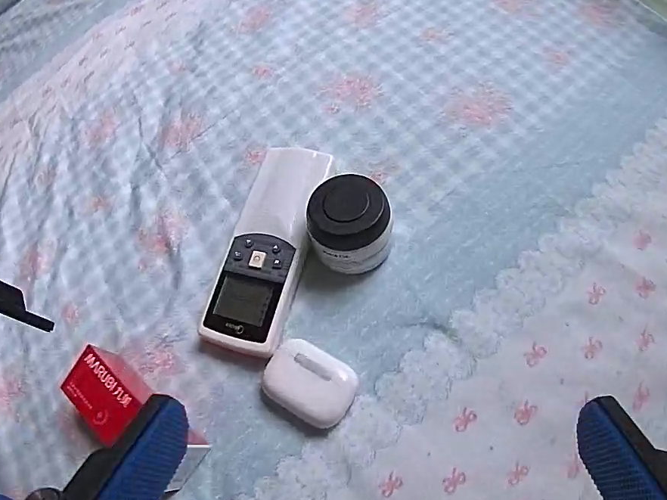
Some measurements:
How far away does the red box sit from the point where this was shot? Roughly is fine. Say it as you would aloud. two hundred fifty-four millimetres
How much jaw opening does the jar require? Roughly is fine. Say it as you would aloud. fifty-two millimetres
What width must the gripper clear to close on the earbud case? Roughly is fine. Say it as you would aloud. fifty-seven millimetres
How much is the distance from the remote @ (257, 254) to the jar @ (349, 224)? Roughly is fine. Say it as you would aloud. seventy-three millimetres
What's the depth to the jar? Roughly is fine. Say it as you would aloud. two hundred seventy-seven millimetres
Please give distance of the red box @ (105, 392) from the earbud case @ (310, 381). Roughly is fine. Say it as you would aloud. one hundred thirty-seven millimetres
